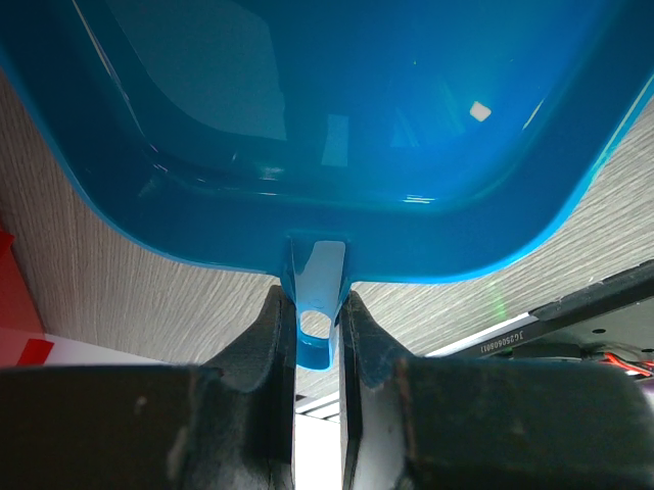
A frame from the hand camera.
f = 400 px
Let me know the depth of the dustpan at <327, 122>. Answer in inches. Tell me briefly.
4.2 inches.
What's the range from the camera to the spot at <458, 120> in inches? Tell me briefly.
It's about 4.1 inches away.
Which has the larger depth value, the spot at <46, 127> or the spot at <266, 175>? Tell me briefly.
The spot at <266, 175>, it's more distant.
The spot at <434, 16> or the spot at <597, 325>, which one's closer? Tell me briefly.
The spot at <434, 16> is closer.
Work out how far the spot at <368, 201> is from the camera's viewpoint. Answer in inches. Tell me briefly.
That's 4.7 inches.
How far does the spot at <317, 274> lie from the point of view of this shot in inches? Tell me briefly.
Approximately 4.8 inches.
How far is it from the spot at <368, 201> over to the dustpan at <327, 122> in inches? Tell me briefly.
Roughly 1.1 inches in a straight line.
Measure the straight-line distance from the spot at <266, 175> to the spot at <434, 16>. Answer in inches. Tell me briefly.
It's about 2.3 inches.
